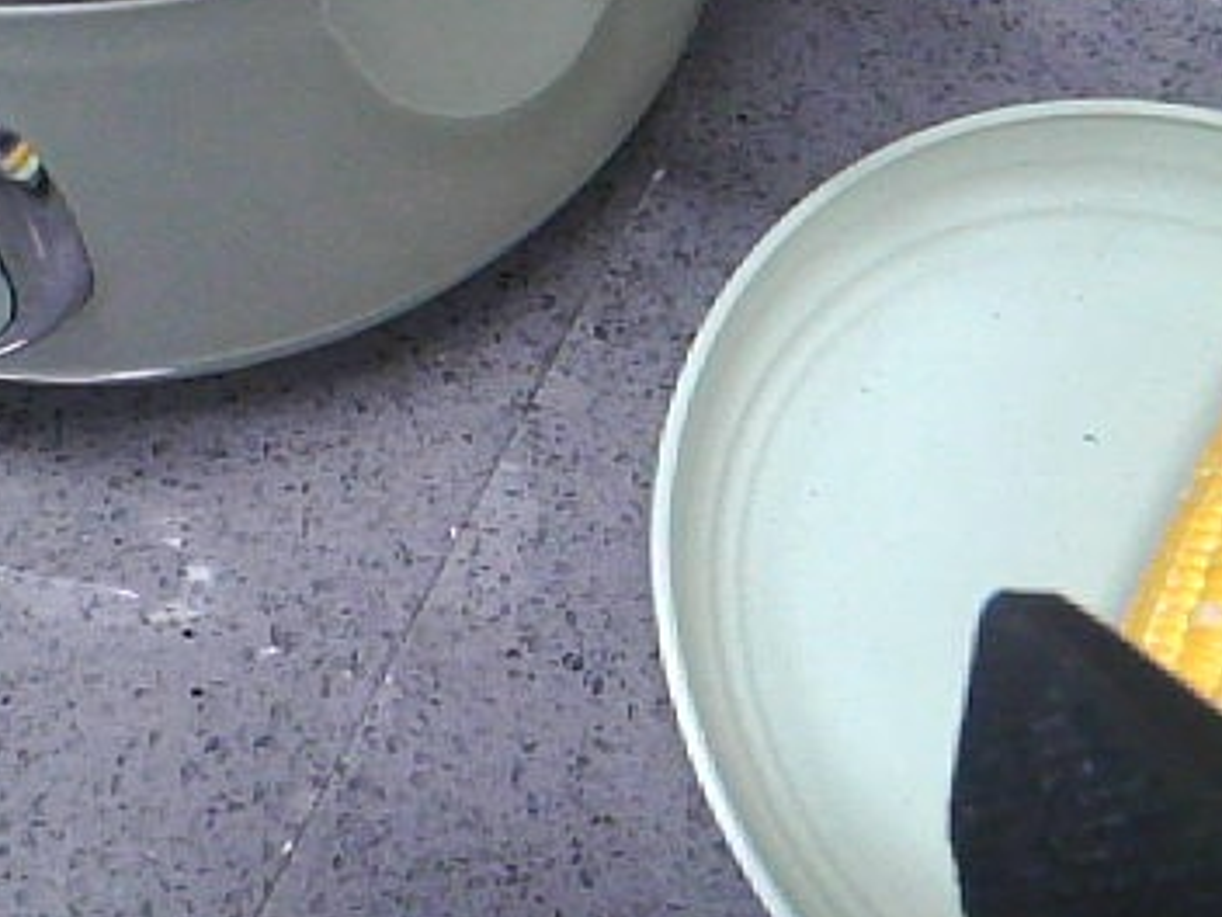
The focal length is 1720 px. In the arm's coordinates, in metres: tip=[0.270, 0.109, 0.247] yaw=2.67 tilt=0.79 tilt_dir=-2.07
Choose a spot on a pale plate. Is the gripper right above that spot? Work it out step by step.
Pale plate: pixel (952, 390)
Going straight down, the gripper lands at: (411, 915)
Gap right in the image: about 0.103 m
Gap up in the image: about 0.098 m
Image right, in the arm's axes = (cos(yaw), sin(yaw)) = (cos(2.67), sin(2.67)) = (-0.891, 0.454)
Image up, in the arm's axes = (-sin(yaw), cos(yaw)) = (-0.454, -0.891)
Move = gap right * image right + gap up * image up = 0.103 * (-0.891, 0.454) + 0.098 * (-0.454, -0.891) = (-0.136, -0.041) m
Target = tip + move = (0.270, 0.109) + (-0.136, -0.041) = (0.134, 0.068) m
Distance to move = sqrt((-0.136)^2 + (-0.041)^2) = 0.142 m
Lined up (within 0.02 m)? 0.142 >= 0.02, so no
